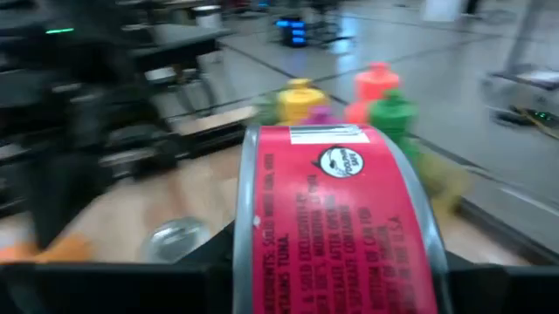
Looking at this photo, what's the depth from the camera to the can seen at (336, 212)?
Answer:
about 2.4 inches
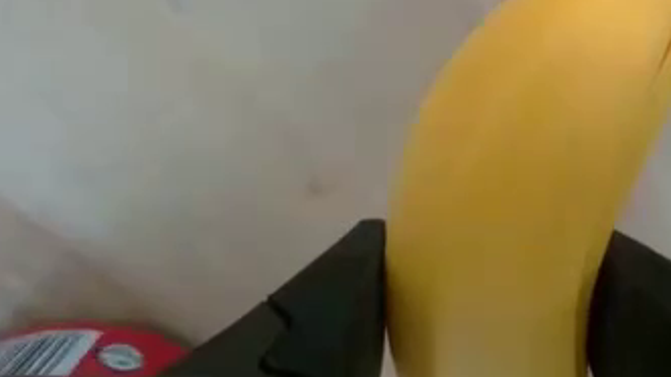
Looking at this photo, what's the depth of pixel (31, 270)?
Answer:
about 6.0 inches
